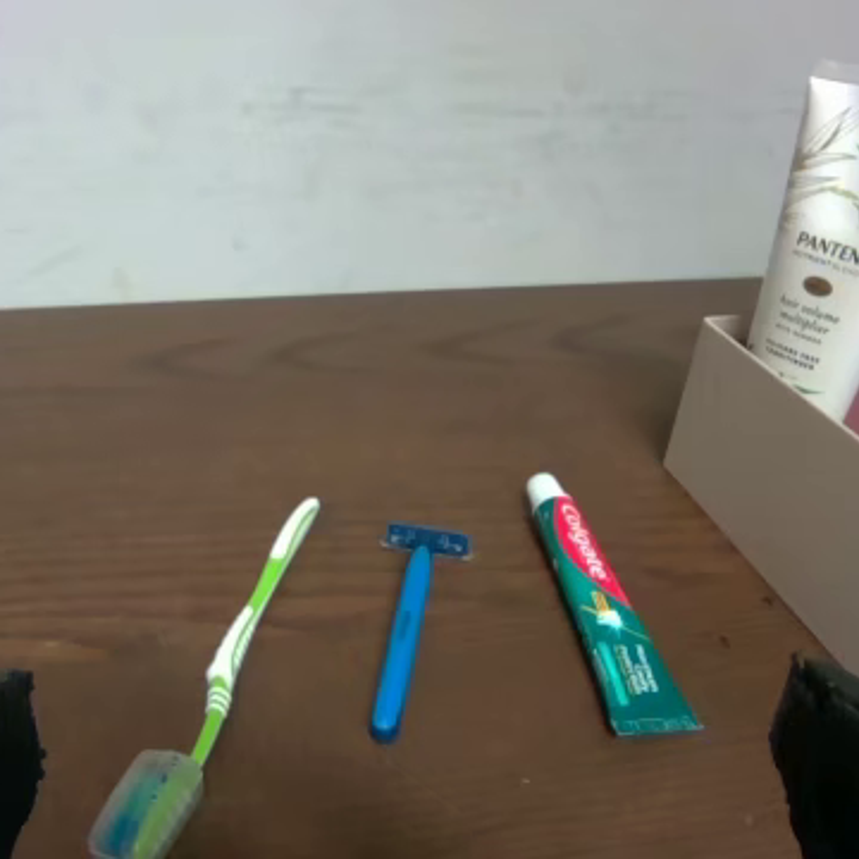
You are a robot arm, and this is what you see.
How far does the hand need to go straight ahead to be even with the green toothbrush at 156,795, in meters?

0.099 m.

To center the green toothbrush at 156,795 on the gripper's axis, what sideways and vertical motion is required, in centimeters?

Move 7.5 cm to the left and 14.1 cm down.

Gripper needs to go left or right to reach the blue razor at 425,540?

Right!

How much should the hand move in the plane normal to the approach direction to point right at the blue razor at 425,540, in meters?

To line the gripper up with the blue razor at 425,540 in its own frame, it should move 0.015 m to the right and 0.135 m down.

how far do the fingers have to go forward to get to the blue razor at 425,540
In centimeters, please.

23.5 cm forward.

